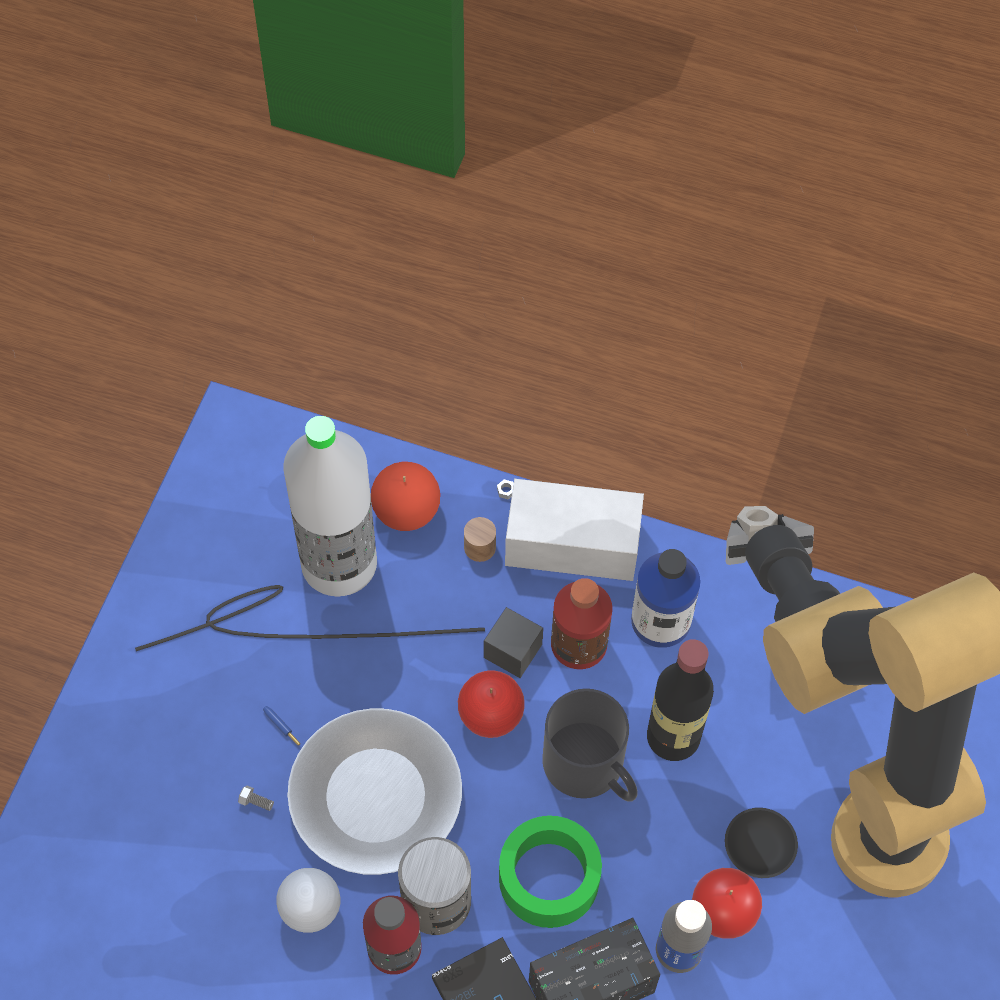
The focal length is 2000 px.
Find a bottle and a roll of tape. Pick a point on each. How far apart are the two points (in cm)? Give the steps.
Bottle: pixel (581, 624), depth ≈ 215.6 cm
Roll of tape: pixel (566, 839), depth ≈ 212.6 cm
Offset in the image plane ≈ 22.7 cm
Depth offset = 215.6 - 212.6 = 3.0 cm
Distance = √(offset in the image plane² + depth offset²) = √(22.7² + 3.0²) = 22.9 cm
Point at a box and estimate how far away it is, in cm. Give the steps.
Pixel: (573, 529)
Edges: (508, 522), (638, 537)
Apparent size = √((638 - 508)² + (537 - 522)²) = 131 px
Physical size ≈ 14.7 cm
Distance = focal length × physical size / apparent size = 2000 × 14.7 / 131 = 224.4 cm
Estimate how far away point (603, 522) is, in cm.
225.4
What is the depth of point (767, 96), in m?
3.54
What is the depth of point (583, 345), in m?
3.29
